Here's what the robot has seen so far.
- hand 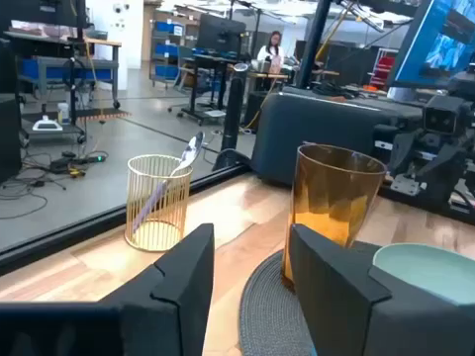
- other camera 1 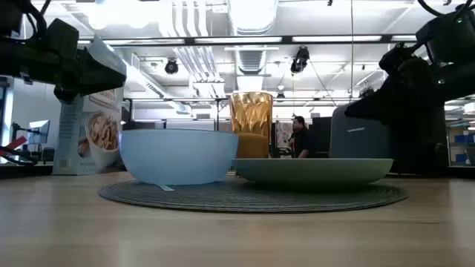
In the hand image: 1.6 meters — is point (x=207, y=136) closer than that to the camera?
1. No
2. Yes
1
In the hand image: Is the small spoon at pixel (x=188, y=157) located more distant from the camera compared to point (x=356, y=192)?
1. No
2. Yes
2
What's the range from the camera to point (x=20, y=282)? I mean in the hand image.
0.3 meters.
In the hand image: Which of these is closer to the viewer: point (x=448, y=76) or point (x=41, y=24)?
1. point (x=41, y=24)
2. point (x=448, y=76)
2
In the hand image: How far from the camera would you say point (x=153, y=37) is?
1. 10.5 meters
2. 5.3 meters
2
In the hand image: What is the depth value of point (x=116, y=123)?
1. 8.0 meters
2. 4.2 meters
2
